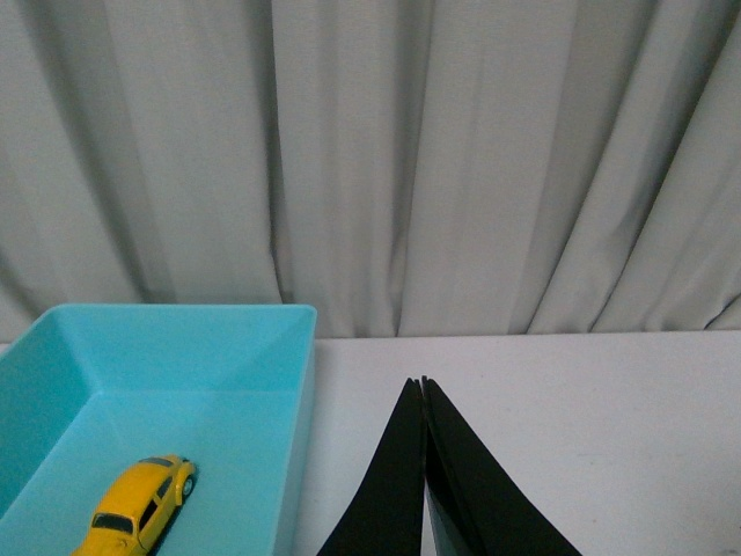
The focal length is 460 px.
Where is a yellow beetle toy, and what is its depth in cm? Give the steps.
Location: (137, 506)
Opposite edges: (107, 492), (165, 530)
Span in the image = sqrt((165 - 107)^2 + (530 - 492)^2) = 69 px
True span ≈ 4.8 cm
Distance = focal length * true span / span in the image = 460 * 4.8 / 69 = 32.0 cm
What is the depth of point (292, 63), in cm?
34.2
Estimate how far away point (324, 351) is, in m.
0.505
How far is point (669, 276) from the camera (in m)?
0.475
